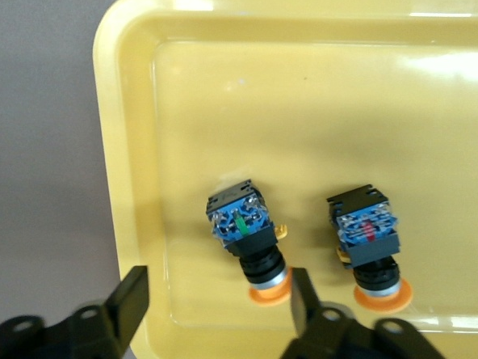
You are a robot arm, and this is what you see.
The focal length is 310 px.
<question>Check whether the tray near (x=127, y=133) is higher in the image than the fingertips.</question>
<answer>yes</answer>
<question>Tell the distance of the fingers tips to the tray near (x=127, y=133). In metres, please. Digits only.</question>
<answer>0.099</answer>
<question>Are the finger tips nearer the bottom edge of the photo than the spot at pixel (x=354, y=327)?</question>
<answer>no</answer>
